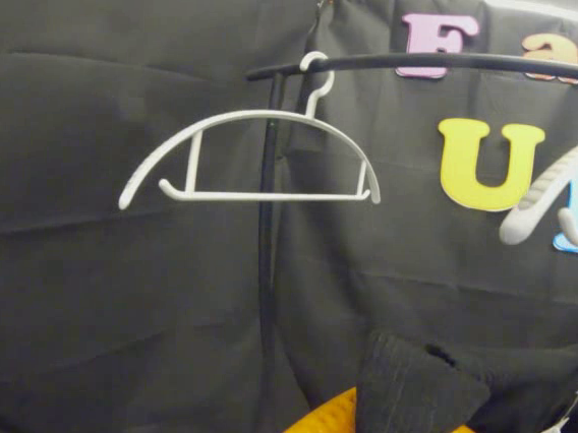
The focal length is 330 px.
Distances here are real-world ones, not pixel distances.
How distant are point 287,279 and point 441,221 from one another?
0.547 meters

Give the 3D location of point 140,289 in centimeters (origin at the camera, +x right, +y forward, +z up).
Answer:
(-38.3, 74.6, -19.7)

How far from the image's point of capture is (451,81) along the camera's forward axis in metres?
0.915

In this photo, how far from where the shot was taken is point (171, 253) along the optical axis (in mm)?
809

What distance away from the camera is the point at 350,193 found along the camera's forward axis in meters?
0.996

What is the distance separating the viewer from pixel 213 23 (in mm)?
800

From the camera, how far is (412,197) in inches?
36.59

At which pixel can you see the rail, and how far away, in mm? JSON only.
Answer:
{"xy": [535, 64], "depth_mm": 201}

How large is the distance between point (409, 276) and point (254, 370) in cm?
62.8

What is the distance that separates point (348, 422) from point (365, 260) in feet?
2.999

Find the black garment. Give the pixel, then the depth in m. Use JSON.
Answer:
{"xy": [413, 397], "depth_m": 0.094}

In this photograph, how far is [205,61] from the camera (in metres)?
0.808

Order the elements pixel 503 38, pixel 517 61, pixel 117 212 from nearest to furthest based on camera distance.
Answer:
pixel 517 61
pixel 117 212
pixel 503 38

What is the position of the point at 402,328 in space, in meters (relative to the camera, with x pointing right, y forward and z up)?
(0.338, 0.910, -0.401)

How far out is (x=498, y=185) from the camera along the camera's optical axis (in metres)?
0.818

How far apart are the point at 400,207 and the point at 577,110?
2.342 feet

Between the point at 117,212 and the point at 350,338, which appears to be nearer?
the point at 117,212

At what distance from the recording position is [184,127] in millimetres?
795
